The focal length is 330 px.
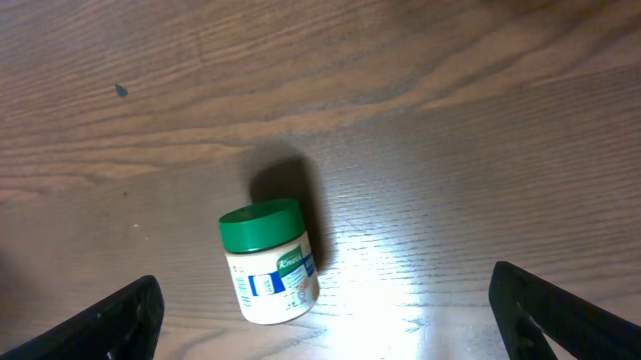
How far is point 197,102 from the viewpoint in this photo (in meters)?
0.294

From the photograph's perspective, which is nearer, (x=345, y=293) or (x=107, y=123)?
(x=345, y=293)

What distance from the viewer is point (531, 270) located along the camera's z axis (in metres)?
0.243

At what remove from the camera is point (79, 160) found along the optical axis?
0.347 meters

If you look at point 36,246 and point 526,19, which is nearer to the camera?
point 526,19

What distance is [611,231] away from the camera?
0.224m

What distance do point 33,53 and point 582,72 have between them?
49.0 centimetres

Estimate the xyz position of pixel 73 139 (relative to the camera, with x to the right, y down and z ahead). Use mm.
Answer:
(-260, -42, 344)

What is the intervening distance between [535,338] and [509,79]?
0.195 m

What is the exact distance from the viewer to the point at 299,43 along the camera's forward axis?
25.8cm

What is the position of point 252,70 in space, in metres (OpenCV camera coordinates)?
(-0.054, -0.091, 0.273)

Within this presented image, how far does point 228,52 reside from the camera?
0.275 m

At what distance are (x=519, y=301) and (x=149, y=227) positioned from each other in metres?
0.344

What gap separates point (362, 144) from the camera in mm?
260

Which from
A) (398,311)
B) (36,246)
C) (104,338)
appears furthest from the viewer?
(36,246)

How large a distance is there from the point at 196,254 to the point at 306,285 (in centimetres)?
14.3

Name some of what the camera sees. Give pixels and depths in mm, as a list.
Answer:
- jar (269, 263): 230 mm

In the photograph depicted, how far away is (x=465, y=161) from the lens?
24.1cm
